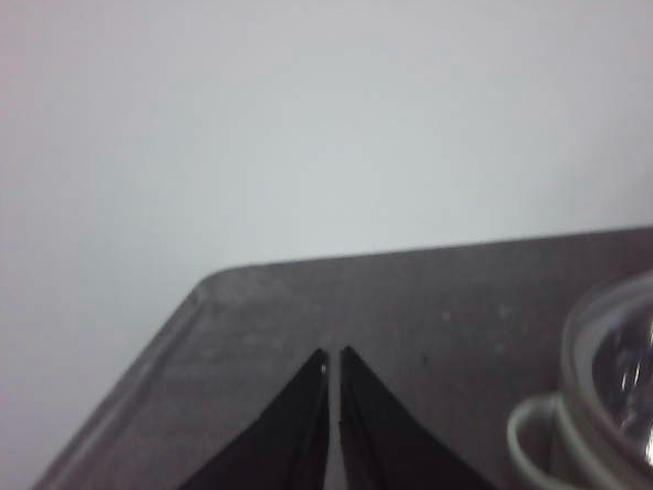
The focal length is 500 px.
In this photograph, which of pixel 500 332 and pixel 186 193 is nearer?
pixel 500 332

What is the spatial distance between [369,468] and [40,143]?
854 mm

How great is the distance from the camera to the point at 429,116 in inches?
27.79

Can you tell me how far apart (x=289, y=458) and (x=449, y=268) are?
66.9cm

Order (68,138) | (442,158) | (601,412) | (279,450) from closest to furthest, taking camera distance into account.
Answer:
1. (279,450)
2. (601,412)
3. (442,158)
4. (68,138)

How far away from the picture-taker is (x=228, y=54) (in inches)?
27.79

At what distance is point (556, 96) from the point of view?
0.677 m

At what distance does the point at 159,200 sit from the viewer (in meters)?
0.803

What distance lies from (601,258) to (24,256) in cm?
89.7

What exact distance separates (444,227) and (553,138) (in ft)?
0.643

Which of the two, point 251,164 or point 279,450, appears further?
point 251,164

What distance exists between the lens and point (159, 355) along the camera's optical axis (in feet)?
2.074

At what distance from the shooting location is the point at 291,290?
2.447 feet

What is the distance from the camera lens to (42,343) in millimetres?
925

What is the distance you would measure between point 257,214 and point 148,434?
38.2cm

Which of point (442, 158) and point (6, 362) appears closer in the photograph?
point (442, 158)

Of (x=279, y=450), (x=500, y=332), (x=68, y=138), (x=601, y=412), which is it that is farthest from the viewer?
(x=68, y=138)

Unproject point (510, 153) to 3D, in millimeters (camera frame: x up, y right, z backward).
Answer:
(131, 263, -714)

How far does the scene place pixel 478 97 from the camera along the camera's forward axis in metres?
0.689

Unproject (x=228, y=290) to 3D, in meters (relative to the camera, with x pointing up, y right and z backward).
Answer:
(-0.071, -0.152, -0.786)

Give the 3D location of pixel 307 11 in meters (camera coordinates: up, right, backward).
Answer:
(0.312, -0.026, -0.674)

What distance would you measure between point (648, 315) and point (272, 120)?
54.7 cm

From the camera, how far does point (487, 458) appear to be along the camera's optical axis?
40.4cm
